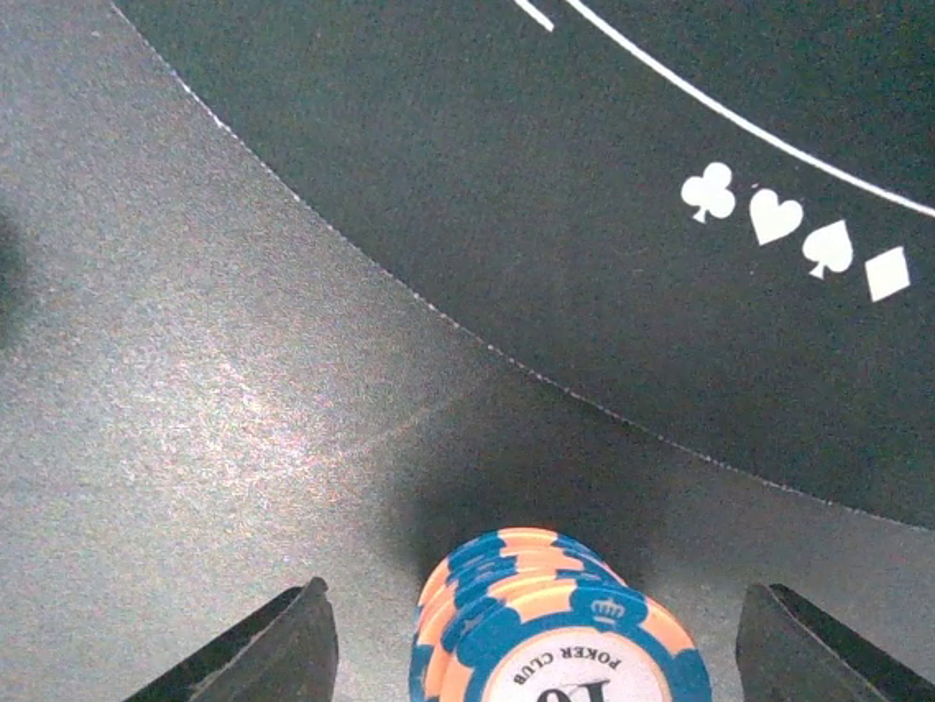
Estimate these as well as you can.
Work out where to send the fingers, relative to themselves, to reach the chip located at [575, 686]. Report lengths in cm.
0.5 to the right, 0.3 down, 0.9 back
